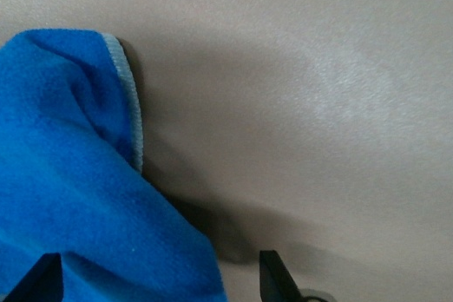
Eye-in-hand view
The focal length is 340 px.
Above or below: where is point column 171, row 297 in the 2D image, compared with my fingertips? below
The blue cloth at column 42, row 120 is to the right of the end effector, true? no
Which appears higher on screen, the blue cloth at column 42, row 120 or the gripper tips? the blue cloth at column 42, row 120
